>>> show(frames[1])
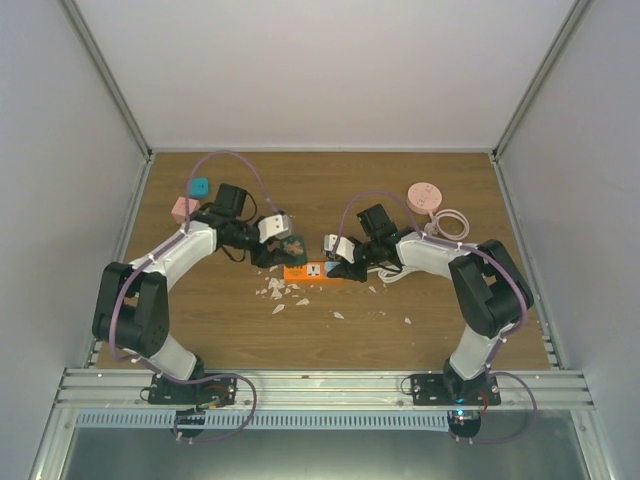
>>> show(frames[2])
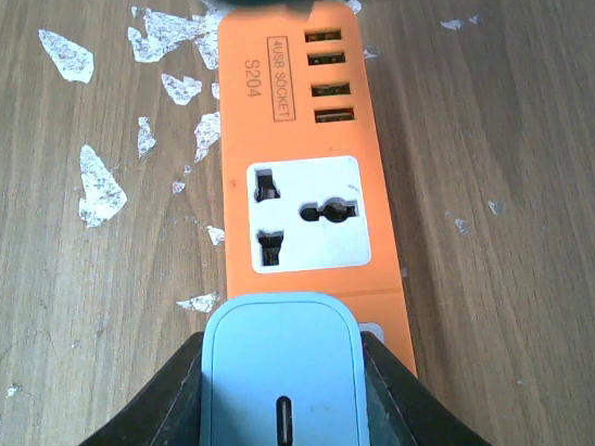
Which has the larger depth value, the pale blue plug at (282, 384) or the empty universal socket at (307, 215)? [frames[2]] empty universal socket
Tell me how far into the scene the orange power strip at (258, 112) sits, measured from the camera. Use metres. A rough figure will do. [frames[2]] 0.13
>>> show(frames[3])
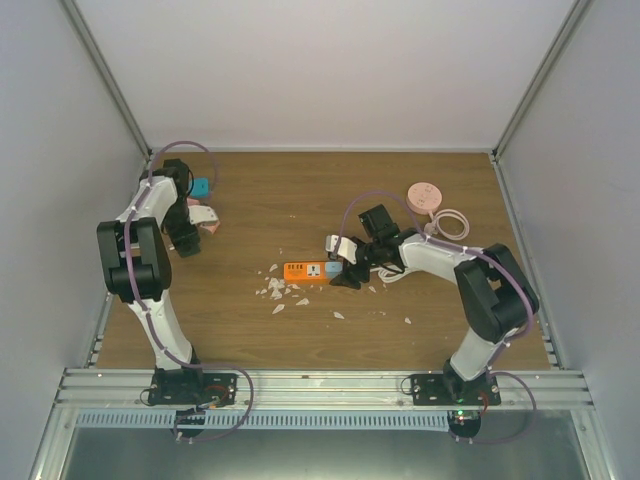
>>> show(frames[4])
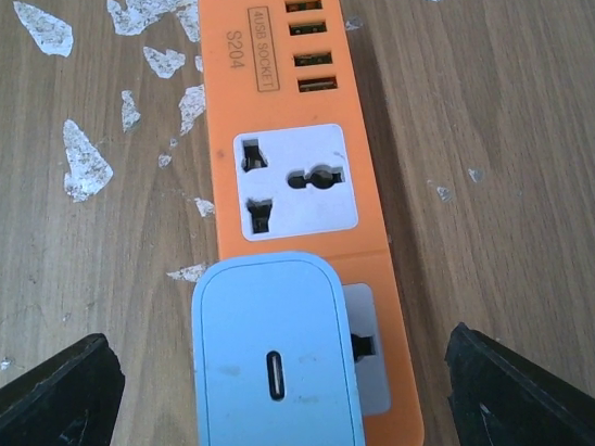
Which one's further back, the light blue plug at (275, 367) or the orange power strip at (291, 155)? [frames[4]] orange power strip
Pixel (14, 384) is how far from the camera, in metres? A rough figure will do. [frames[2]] 0.14
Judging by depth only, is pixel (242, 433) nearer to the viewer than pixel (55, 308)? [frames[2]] yep
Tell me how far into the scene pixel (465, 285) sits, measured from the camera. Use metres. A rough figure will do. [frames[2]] 0.15
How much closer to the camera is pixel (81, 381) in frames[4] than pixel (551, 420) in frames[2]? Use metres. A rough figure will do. 0.06
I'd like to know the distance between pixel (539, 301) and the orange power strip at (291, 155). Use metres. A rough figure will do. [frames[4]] 0.10
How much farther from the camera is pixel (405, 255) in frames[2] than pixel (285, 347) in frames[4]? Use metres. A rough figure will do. 0.08
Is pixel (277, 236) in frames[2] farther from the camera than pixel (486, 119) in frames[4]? nope
